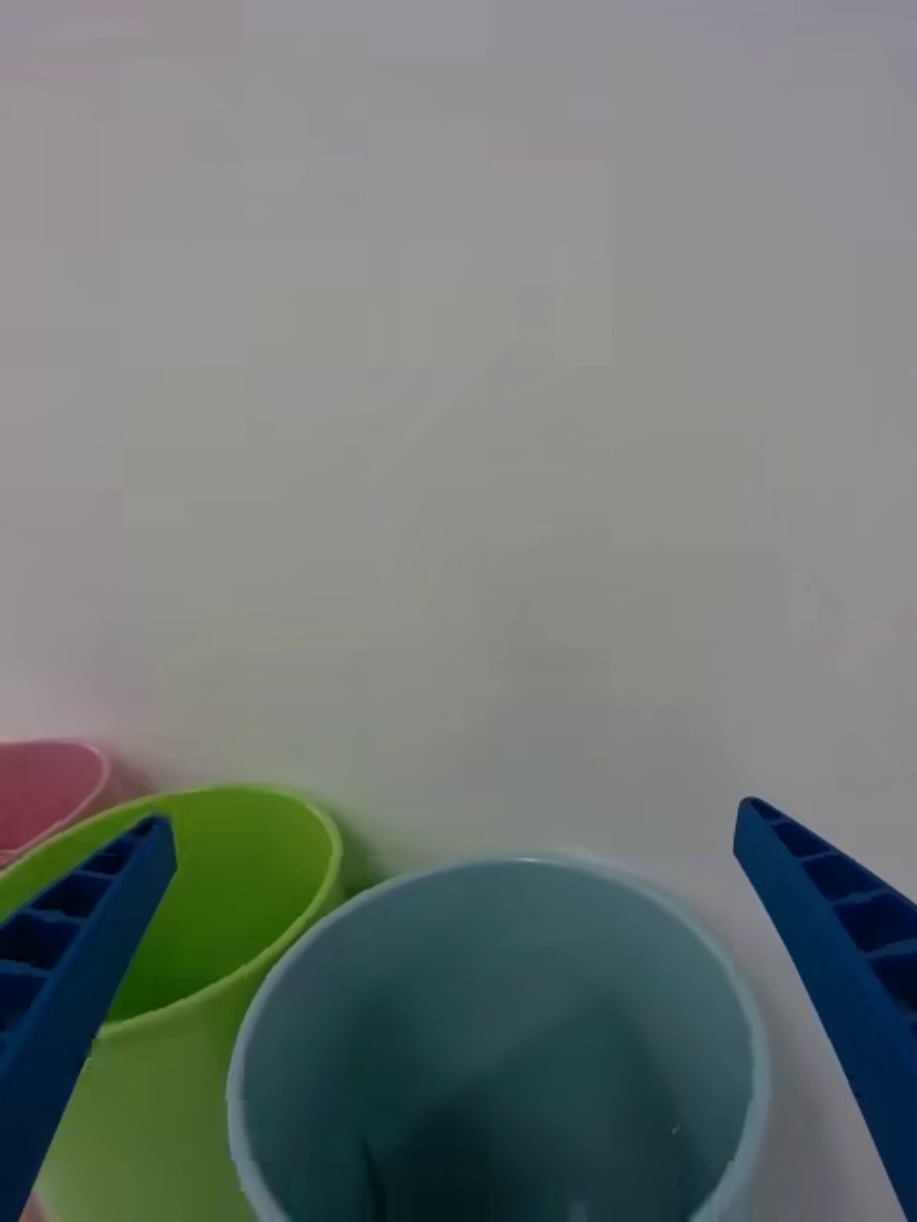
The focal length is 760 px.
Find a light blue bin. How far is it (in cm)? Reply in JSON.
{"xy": [472, 1041], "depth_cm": 32.1}
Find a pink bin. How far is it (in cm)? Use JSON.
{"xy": [39, 791], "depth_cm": 47.7}
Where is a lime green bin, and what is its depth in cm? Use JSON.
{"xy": [148, 1117], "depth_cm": 27.3}
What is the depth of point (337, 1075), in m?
0.288
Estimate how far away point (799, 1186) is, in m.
0.304
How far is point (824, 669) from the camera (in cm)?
23.6
